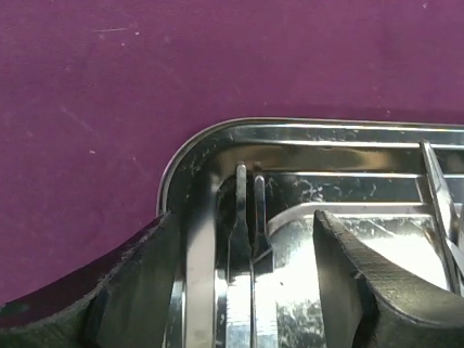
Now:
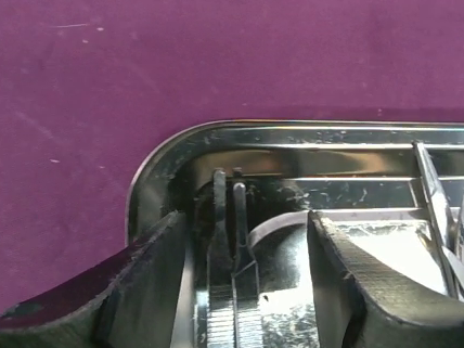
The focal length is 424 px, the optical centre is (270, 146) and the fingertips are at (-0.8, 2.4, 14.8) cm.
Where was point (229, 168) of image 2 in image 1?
[250, 162]
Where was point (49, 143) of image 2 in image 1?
[88, 135]
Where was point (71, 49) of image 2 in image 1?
[110, 51]
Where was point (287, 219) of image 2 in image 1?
[303, 210]
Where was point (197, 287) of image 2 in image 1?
[218, 272]
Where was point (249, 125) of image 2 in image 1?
[269, 122]
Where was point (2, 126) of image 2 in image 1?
[47, 119]
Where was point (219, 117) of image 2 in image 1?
[242, 115]
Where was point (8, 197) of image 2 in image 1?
[49, 184]
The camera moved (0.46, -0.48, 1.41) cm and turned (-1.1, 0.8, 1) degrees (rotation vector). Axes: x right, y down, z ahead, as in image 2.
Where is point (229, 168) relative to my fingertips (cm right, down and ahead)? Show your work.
In image 1: (250, 162)
Lens distortion: small
With the camera's turn undone = (250, 162) rotated by (1.1, -0.8, -1) degrees = (244, 154)
Shift in x = 244 − 229 = 15 px
Pixels from centre = 244 − 270 = -26 px
Depth = (focal length × move right − pixels from centre × move ahead) / shift = (424 × 0.46 − (-26) × 1.41) / 15 = (195.04 − (-36.66)) / 15 = 231.7 / 15 = 15.4 cm
Right of the camera = (x − centre x) × depth / focal length = (229 − 270) × 15.4 / 424 = -1.5 cm
Down from the camera = (y − centre y) × depth / focal length = (168 − 146) × 15.4 / 424 = 0.8 cm
From the fingertips = (right, down, depth) − fingertips = (-1.5, 0.8, 15.4) − (-0.8, 2.4, 14.8) = (-0.7, -1.6, 0.6) cm
Between the fingers? no
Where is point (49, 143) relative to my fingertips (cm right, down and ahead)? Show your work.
In image 1: (88, 135)
Lens distortion: small
With the camera's turn undone = (88, 135) rotated by (1.1, -0.8, -1) degrees = (81, 130)
Shift in x = 81 − 49 = 32 px
Pixels from centre = 81 − 270 = -189 px
Depth = (focal length × move right − pixels from centre × move ahead) / shift = (424 × 0.46 − (-189) × 1.41) / 32 = (195.04 − (-266.49)) / 32 = 461.53 / 32 = 14.4 cm
Right of the camera = (x − centre x) × depth / focal length = (49 − 270) × 14.4 / 424 = -7.5 cm
Down from the camera = (y − centre y) × depth / focal length = (143 − 146) × 14.4 / 424 = -0.1 cm
From the fingertips = (right, down, depth) − fingertips = (-7.5, -0.1, 14.4) − (-0.8, 2.4, 14.8) = (-6.7, -2.5, -0.4) cm
Between the fingers? no
